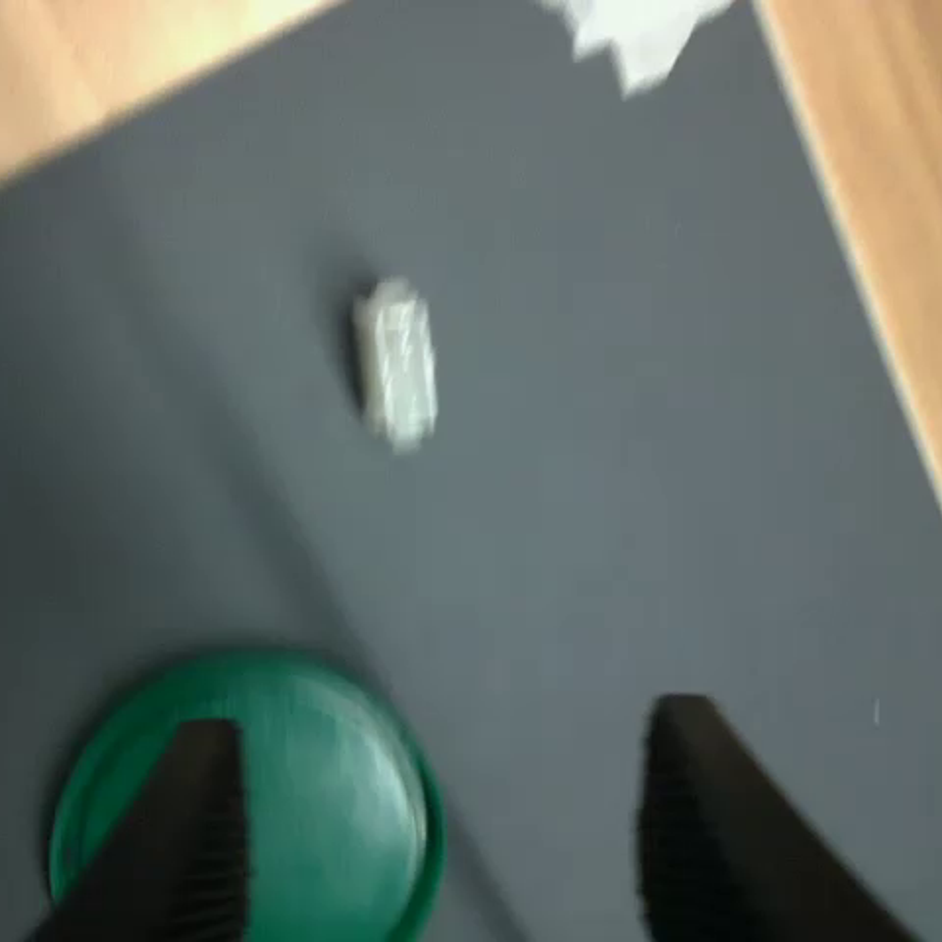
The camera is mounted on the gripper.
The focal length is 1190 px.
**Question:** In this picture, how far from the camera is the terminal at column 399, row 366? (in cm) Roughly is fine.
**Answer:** 25

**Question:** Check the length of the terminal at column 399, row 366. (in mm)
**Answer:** 37

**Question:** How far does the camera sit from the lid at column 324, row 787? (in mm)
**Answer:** 269

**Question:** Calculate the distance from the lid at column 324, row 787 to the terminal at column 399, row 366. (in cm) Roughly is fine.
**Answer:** 10

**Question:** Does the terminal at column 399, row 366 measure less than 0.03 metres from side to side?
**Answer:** yes

